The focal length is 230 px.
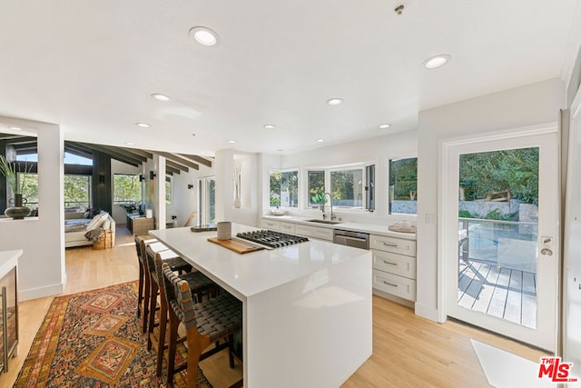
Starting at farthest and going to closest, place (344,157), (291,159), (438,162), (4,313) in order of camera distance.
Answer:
(291,159), (344,157), (438,162), (4,313)

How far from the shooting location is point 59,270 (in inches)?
123

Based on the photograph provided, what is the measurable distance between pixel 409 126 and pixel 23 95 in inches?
167

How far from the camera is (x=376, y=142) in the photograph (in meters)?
3.67

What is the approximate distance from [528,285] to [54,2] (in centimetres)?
383

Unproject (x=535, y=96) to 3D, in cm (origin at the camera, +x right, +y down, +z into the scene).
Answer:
(203, -81, 188)

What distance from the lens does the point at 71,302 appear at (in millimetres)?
2826

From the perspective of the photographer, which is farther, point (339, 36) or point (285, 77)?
point (285, 77)

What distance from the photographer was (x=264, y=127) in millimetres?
3199

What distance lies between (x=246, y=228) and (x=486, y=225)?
8.67 ft

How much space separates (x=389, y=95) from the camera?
213 centimetres

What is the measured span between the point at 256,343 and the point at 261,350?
0.06 meters

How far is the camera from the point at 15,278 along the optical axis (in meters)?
1.91

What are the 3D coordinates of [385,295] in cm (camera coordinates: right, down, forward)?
(129, 139, 309)

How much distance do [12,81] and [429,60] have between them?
319cm

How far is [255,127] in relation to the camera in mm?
3199

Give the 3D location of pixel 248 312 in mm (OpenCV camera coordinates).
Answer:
(-198, 554, 1063)

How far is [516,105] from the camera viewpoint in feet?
6.46

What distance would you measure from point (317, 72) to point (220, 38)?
2.36 ft

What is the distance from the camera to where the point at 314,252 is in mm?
1828

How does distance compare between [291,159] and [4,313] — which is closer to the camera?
[4,313]

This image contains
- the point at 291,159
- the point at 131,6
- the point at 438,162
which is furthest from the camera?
the point at 291,159

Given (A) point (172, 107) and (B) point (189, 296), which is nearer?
(B) point (189, 296)
